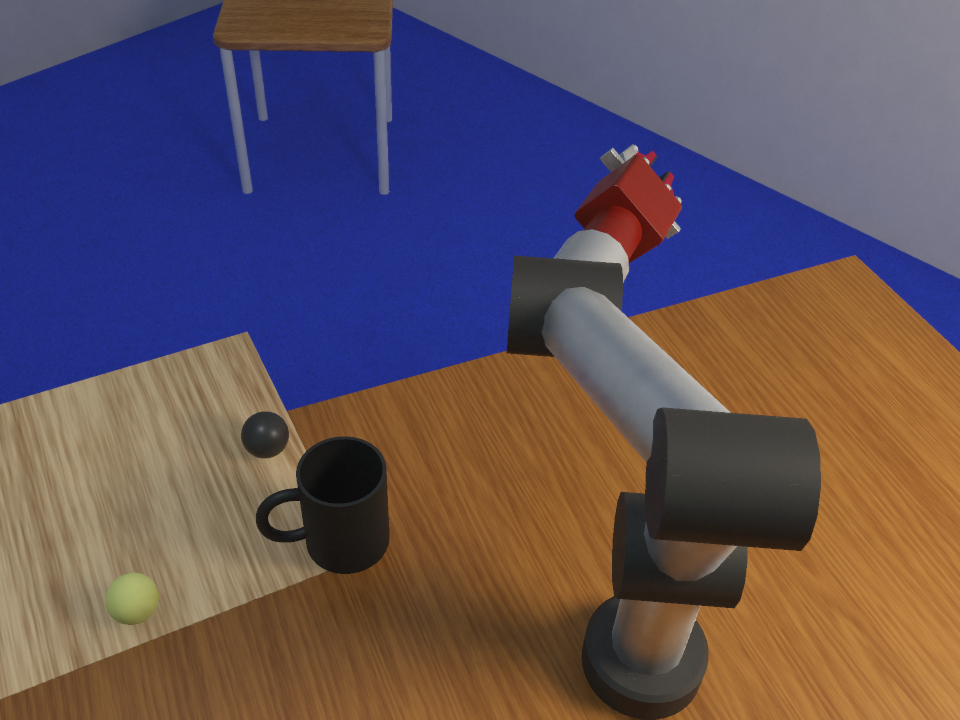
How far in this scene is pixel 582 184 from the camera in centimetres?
284.3

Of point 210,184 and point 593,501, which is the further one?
point 210,184

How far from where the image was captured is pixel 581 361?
63.5cm

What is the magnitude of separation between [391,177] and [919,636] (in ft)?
7.375

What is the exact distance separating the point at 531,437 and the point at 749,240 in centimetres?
191.8

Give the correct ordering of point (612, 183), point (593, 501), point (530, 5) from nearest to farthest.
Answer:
point (612, 183), point (593, 501), point (530, 5)

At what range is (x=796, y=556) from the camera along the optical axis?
0.853m

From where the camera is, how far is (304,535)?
81.8 centimetres

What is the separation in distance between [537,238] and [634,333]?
2054 mm

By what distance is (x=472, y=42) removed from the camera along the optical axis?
11.163 feet

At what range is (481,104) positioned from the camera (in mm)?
3135

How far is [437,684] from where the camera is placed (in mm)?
757

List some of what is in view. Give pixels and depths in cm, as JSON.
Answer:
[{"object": "mug", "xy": [332, 525], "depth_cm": 77.4}]

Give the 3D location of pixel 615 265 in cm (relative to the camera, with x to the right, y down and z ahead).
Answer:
(9.7, -6.8, 70.9)

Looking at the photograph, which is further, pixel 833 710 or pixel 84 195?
pixel 84 195

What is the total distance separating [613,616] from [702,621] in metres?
0.088

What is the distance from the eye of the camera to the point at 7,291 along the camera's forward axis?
242.8 cm

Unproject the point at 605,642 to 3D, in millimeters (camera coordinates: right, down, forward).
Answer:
(95, 214, 749)
